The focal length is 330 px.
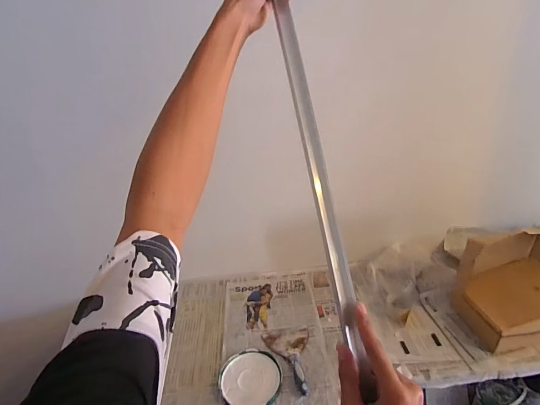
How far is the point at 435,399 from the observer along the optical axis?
1.678 meters

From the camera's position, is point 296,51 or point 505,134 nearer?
point 296,51

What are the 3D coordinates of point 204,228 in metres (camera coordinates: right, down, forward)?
(-0.270, 0.104, 1.360)

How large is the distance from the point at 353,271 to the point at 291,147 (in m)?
0.557

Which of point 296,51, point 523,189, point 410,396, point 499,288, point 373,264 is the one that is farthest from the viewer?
point 523,189

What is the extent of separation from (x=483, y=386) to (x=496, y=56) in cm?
142.0

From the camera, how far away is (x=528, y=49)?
120.2 centimetres

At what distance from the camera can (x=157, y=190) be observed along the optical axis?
323 millimetres

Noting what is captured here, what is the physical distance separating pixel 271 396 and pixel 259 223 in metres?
0.661

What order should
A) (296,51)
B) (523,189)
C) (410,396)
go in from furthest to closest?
(523,189)
(296,51)
(410,396)

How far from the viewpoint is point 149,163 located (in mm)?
334

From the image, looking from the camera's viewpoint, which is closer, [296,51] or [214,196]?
[296,51]

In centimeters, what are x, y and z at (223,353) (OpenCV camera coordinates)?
(-14.4, 46.3, 102.9)

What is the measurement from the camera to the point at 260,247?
4.558 feet

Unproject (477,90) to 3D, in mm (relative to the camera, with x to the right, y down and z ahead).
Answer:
(865, -470, 1349)

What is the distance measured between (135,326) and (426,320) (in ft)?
3.559

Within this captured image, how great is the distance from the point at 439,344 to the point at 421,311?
0.119 metres

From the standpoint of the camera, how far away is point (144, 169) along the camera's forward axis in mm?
333

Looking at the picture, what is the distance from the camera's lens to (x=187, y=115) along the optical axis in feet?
1.164

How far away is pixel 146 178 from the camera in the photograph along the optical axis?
0.327 m

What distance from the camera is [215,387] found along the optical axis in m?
0.933

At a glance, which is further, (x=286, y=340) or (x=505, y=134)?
(x=505, y=134)

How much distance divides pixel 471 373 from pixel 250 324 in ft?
2.169
